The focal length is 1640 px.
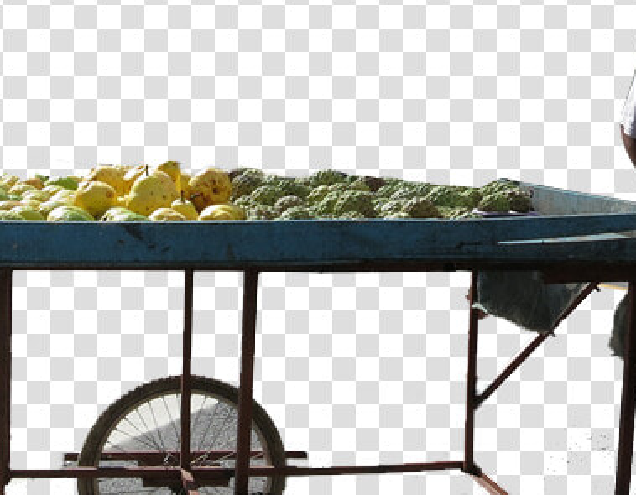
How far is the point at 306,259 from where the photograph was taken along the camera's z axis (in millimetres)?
4176

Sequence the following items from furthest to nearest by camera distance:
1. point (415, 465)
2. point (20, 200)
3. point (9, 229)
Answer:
point (415, 465) → point (20, 200) → point (9, 229)

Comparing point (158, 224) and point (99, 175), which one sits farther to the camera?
point (99, 175)

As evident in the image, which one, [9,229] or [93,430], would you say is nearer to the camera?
[9,229]

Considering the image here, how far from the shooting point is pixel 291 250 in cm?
417

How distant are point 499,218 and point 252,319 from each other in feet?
2.28

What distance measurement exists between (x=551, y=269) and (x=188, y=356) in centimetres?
182

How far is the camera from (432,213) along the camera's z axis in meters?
4.79

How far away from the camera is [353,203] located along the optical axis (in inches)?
198

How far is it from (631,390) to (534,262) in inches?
18.6

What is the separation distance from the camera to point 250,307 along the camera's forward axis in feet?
14.1

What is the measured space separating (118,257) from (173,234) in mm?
150

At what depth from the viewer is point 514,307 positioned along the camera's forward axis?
548 cm

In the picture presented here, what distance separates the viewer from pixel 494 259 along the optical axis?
4.24 m

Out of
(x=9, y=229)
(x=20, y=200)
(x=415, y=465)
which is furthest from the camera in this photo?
(x=415, y=465)

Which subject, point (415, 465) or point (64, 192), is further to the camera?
point (415, 465)

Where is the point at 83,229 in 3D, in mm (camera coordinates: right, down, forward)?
(-584, -46, 4105)

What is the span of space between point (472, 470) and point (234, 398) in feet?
3.14

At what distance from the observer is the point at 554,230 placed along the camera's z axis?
4.30 meters

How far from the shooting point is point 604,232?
4403mm

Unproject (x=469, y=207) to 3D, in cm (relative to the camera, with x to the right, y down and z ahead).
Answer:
(50, -13, 543)

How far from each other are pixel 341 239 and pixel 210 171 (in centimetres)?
124

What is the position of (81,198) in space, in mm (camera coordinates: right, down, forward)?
(-683, -140, 4772)
